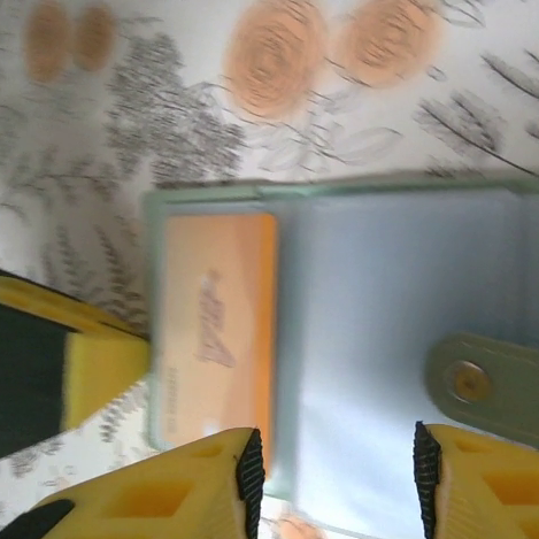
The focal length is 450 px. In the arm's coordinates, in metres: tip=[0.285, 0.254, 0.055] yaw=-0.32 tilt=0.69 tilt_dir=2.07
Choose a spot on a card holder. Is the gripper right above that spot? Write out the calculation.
Card holder: pixel (399, 310)
Where the gripper would land: (413, 399)
Error right in the image ≈ -0.003 m
Error up in the image ≈ 0.025 m
Image right, in the arm's axes = (cos(yaw), sin(yaw)) = (cos(-0.32), sin(-0.32)) = (0.949, -0.315)
Image up, in the arm's axes = (-sin(yaw), cos(yaw)) = (0.315, 0.949)
Move = error right · image right + error up · image up = -0.003 · (0.949, -0.315) + 0.025 · (0.315, 0.949) = (0.005, 0.025) m
Goal = tip + move = (0.285, 0.254) + (0.005, 0.025) = (0.290, 0.279) m
Distance to move = √(0.005² + 0.025²) = 0.025 m
Lined up (within 0.02 m)? 0.025 ≥ 0.02, so no
